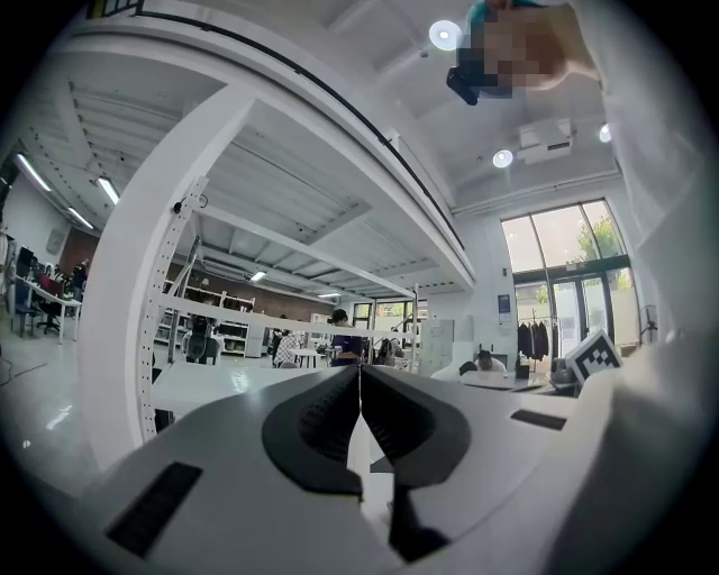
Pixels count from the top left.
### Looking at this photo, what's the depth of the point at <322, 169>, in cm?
121.0

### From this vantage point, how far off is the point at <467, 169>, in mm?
3810

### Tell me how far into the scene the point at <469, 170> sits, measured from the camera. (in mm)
3834

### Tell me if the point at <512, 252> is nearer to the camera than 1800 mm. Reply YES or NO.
NO

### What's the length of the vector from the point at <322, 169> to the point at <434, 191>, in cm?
378.2

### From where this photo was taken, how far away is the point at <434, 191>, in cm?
385.9

